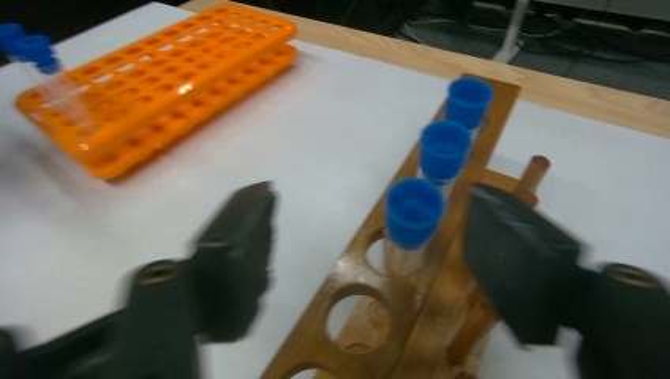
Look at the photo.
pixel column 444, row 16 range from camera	188.9 centimetres
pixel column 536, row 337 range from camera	6.7 centimetres
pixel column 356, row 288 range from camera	12.5 centimetres
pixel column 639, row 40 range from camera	156.7 centimetres
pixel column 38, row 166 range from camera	30.9 centimetres
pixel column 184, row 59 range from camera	32.6 centimetres
